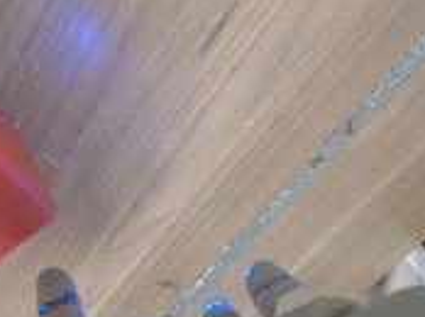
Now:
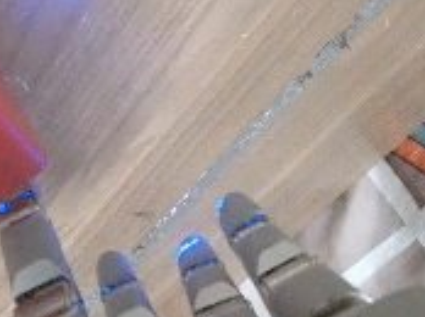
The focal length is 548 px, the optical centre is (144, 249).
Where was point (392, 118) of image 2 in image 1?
[423, 201]
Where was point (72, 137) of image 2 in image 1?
[96, 208]
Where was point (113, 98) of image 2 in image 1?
[132, 175]
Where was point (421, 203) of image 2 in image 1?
out of view
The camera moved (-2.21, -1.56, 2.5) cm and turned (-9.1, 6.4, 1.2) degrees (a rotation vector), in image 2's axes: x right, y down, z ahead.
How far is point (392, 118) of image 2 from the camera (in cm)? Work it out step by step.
In image 1: (423, 201)
Lens distortion: small, but non-square pixels can throw off triangulation
Depth by eye ≈ 43.6 cm
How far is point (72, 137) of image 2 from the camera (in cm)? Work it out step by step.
In image 1: (96, 208)
Lens distortion: small, but non-square pixels can throw off triangulation
Depth by eye ≈ 22.2 cm
